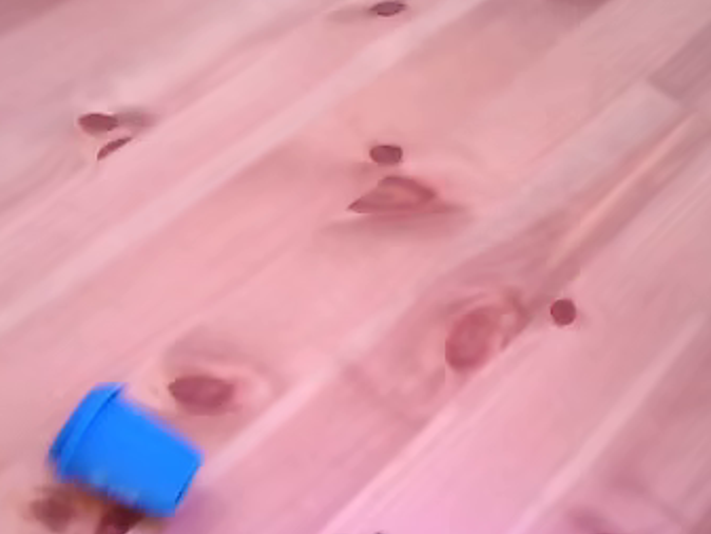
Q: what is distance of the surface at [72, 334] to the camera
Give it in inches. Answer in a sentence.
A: Relative to the camera, the surface at [72, 334] sits at a depth of 13.9 in.
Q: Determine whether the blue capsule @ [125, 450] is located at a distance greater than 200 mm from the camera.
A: Yes.
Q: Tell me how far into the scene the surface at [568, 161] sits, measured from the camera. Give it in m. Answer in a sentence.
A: The surface at [568, 161] has a depth from the camera of 0.445 m.
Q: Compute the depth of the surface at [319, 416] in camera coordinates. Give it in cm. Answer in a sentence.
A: From where the picture was taken, the surface at [319, 416] is about 34.4 cm away.
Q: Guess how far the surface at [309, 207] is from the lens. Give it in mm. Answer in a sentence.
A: The surface at [309, 207] appears at a camera distance of 409 mm.
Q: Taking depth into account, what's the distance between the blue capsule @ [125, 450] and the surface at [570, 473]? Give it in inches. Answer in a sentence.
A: distance from the blue capsule @ [125, 450] to the surface at [570, 473] is roughly 6.2 in
